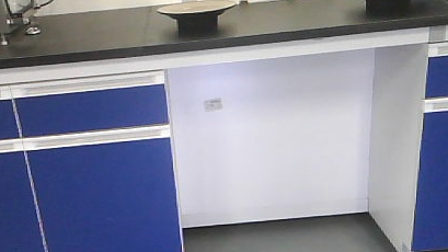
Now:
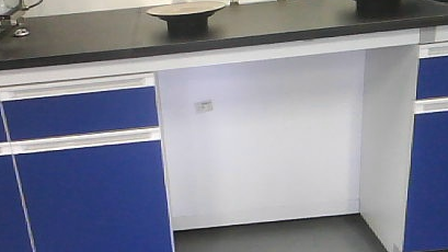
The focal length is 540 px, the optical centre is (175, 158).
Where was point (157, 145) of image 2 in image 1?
[166, 142]
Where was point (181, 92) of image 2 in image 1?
[190, 90]
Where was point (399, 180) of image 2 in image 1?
[407, 178]
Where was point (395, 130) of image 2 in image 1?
[404, 129]
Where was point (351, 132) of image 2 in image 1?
[359, 130]
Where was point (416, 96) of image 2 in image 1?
[426, 95]
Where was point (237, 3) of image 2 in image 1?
[246, 2]
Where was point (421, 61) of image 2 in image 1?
[430, 60]
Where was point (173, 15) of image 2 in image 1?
[183, 14]
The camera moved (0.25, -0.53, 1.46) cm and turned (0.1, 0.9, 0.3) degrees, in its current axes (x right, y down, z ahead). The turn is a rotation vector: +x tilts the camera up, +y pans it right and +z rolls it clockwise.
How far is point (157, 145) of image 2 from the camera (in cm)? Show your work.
In image 1: (166, 142)
Lens distortion: small
Without the rotation = (166, 142) rotated by (-0.1, -0.9, -0.3) degrees = (157, 143)
Parallax in y = 143 - 145 = -2 px, too small to triangulate
Depth ≈ 143.2 cm
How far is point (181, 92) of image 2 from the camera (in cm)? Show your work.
In image 1: (190, 90)
Lens distortion: small
Without the rotation = (190, 90) rotated by (-0.1, -0.9, -0.3) degrees = (181, 91)
Parallax in y = 91 - 92 = -1 px, too small to triangulate
Depth ≈ 174.9 cm
